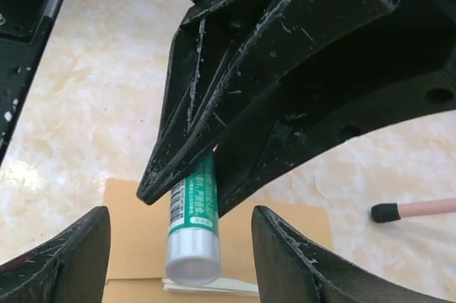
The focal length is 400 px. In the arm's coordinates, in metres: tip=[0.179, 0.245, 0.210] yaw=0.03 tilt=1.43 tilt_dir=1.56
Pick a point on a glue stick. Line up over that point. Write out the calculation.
Glue stick: at (193, 270)
Going straight down, the gripper lands at: (181, 217)
Offset right in the picture: about 0.004 m
Offset up in the picture: about -0.019 m
Picture right, in the arm's axes = (cos(yaw), sin(yaw)) = (cos(0.03), sin(0.03)) = (1.000, 0.030)
Picture up, in the arm's axes = (-sin(yaw), cos(yaw)) = (-0.030, 1.000)
Move = offset right * picture right + offset up * picture up = 0.004 * (1.000, 0.030) + (-0.019) * (-0.030, 1.000) = (0.005, -0.019) m
New position = tip + move = (0.179, 0.245) + (0.005, -0.019) = (0.184, 0.226) m
Length of the move = sqrt(0.005^2 + (-0.019)^2) = 0.01965 m
Lined up before moving (within 0.02 m)? 0.01965 < 0.02, so yes
